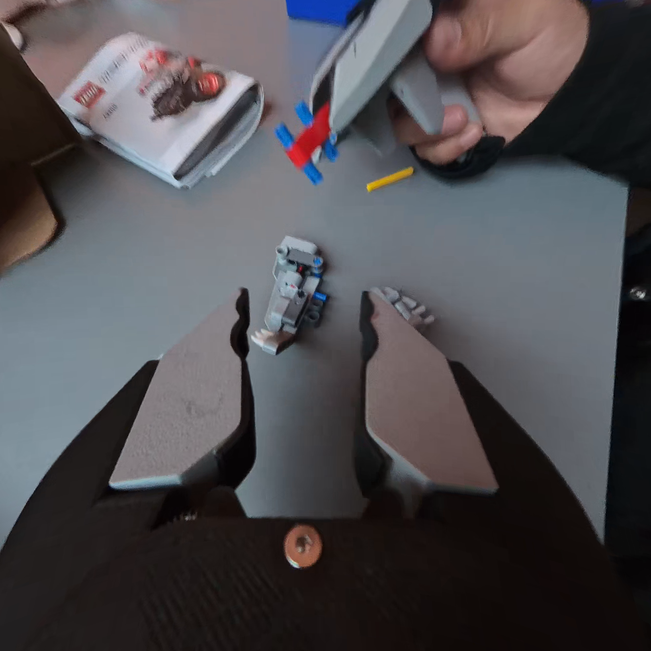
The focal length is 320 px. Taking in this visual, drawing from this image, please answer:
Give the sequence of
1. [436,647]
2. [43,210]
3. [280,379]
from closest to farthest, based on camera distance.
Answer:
[436,647] < [280,379] < [43,210]

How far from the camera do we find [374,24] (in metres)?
0.13

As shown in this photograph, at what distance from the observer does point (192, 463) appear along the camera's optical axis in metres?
0.06

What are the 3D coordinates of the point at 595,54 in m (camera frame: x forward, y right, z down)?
(0.188, 0.151, -0.153)

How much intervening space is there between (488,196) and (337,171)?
11.4cm

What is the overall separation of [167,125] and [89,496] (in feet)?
0.84

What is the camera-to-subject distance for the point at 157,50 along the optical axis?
245 mm

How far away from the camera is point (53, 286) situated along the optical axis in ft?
0.65

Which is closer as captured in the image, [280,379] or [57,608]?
[57,608]

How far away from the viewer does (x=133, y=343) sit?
0.612ft

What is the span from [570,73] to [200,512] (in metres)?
0.27

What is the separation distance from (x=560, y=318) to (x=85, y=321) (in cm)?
29.4

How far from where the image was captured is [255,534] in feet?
0.17

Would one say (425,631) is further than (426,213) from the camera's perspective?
No

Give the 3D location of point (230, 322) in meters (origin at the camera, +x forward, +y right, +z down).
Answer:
(0.106, -0.032, -0.001)

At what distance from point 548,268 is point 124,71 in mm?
347

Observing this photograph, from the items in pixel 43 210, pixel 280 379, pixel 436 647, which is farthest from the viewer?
pixel 43 210

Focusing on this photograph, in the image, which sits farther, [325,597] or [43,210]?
[43,210]

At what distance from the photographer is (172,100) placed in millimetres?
232

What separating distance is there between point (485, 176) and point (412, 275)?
0.11 metres

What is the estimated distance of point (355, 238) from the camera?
0.22 m

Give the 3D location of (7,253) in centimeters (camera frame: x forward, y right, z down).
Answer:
(20.2, -21.4, -4.9)

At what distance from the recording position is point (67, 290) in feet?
0.65
